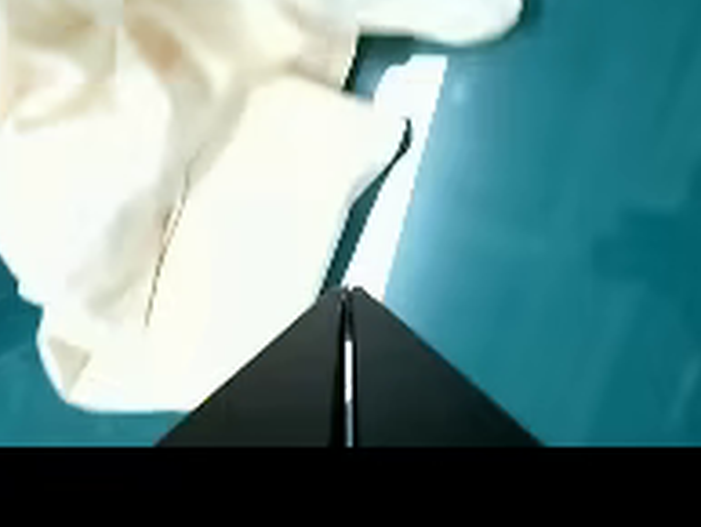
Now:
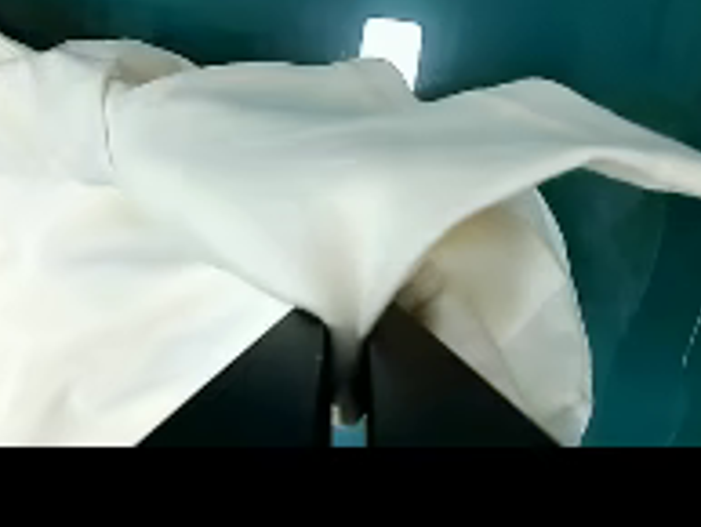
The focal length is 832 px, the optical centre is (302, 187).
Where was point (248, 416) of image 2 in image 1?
on the gripper
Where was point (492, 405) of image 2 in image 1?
on the gripper
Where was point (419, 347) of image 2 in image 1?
on the gripper
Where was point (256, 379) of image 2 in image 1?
on the gripper
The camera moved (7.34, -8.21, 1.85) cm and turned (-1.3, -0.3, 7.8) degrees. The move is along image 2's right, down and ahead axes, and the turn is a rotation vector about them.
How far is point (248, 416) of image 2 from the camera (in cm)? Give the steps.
Match in image 1: it moves with the camera, so can't triangulate
Estimated depth ~ 11.2 cm
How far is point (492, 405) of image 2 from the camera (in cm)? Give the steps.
Match in image 1: it moves with the camera, so can't triangulate
Estimated depth ~ 11.7 cm
